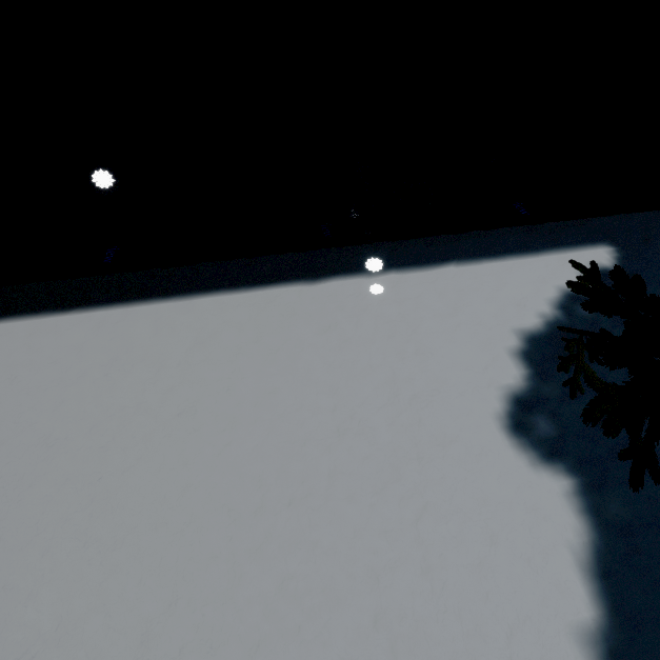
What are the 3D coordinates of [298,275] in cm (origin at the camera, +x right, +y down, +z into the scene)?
(-34, -59, 367)

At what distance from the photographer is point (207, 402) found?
271 cm

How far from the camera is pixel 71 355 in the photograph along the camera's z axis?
305 centimetres

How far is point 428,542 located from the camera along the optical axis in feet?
6.77

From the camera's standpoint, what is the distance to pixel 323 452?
7.99 ft

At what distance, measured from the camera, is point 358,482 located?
2292mm

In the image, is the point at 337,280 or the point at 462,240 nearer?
the point at 337,280

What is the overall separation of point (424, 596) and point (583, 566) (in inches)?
38.0

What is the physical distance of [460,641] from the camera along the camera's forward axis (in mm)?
1777

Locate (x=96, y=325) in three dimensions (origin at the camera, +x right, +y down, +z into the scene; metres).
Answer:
(-2.26, -0.04, 3.27)

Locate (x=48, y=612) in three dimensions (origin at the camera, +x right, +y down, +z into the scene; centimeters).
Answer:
(-159, 160, 190)

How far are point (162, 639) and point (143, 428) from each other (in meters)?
1.30

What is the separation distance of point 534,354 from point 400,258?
5.48 feet

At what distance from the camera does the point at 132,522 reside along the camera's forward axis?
7.17 feet

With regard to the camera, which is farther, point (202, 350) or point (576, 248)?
point (576, 248)

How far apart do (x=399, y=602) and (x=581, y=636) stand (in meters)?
0.96

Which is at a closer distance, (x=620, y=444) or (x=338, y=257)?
(x=620, y=444)

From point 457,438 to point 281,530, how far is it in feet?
4.53

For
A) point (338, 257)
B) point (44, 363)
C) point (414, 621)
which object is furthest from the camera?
point (338, 257)

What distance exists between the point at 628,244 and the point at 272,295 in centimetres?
412

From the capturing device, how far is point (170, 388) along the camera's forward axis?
281cm

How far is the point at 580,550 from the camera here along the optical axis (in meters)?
2.02

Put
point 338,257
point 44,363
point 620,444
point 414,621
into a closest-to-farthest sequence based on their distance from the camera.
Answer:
1. point 414,621
2. point 620,444
3. point 44,363
4. point 338,257
